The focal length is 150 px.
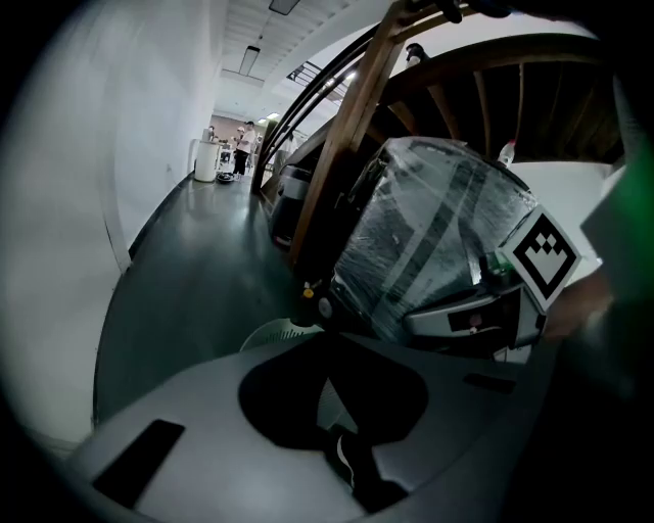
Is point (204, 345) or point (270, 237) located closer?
point (204, 345)

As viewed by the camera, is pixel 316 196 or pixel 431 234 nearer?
pixel 431 234

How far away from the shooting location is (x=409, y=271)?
0.52 metres

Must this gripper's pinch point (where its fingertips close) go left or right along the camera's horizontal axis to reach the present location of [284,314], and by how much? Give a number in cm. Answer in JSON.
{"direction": "left", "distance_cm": 23.5}

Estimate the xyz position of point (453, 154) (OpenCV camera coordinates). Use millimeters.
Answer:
(428, -348, 364)

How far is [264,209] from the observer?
6.636 feet

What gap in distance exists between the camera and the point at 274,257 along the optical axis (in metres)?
1.24

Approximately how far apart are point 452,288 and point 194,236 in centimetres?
164.3

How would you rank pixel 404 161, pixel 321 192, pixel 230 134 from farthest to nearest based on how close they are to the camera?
pixel 230 134 > pixel 321 192 > pixel 404 161

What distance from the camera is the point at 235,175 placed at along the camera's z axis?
3.04m

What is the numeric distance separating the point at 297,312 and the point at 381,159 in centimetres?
92.5

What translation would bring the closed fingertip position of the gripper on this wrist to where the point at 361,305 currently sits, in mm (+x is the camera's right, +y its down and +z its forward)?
(163, 162, 575)

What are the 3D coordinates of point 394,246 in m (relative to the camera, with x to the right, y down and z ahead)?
(0.270, -0.048, 0.557)

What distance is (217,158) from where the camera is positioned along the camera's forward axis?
218.6cm

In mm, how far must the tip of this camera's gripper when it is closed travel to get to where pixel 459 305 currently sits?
119

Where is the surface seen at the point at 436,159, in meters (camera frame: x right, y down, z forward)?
(0.387, -0.343, 0.406)

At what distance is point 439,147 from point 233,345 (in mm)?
1148

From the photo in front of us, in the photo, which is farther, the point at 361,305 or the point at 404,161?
the point at 361,305

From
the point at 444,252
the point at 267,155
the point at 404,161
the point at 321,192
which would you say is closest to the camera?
the point at 444,252

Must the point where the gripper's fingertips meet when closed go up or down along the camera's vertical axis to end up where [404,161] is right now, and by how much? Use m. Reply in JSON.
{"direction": "up", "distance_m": 0.422}

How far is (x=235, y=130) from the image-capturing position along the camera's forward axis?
3.39m

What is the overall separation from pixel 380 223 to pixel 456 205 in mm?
283

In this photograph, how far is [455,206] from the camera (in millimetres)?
390

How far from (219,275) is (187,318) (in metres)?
0.35

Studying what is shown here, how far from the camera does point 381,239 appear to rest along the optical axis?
596 mm

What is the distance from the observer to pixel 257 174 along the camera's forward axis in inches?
90.09

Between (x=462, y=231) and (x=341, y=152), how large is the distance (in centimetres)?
74.6
